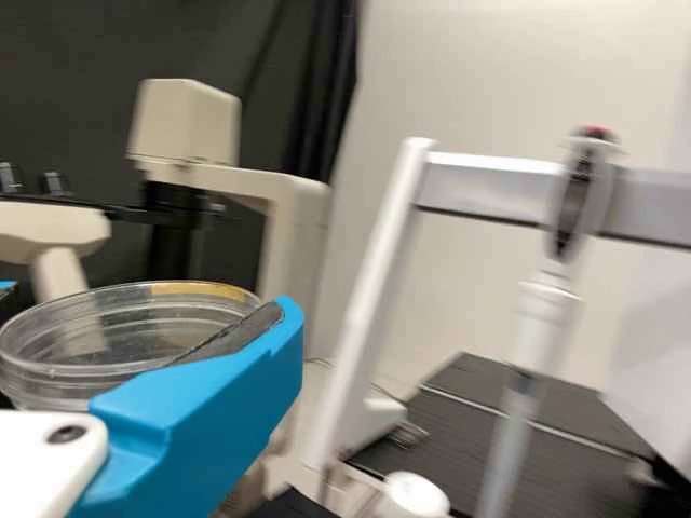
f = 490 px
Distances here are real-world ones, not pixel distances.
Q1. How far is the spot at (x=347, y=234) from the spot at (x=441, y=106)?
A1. 38.4 centimetres.

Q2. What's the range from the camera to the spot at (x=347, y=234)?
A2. 125.2 centimetres.

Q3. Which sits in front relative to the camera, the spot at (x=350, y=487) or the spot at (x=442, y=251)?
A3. The spot at (x=350, y=487).

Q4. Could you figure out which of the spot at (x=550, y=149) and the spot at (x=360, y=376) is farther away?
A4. The spot at (x=550, y=149).

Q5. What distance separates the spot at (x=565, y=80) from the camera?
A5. 102.0 centimetres.

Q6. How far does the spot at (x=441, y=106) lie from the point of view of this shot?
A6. 114.7 centimetres.

